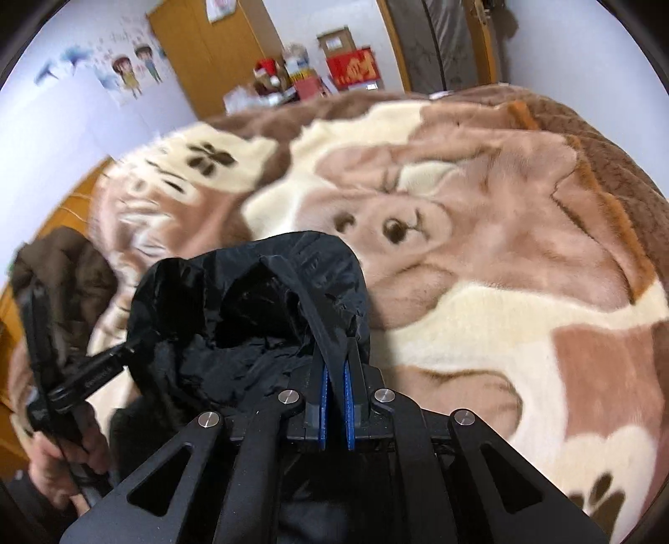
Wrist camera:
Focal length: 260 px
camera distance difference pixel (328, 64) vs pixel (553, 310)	141 cm.
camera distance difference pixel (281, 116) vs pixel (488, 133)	31 cm.
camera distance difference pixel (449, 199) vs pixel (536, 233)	8 cm.
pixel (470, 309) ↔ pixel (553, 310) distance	9 cm.
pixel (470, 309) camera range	23 cm.
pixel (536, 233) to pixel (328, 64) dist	223 cm.
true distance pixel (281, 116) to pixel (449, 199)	60 cm.
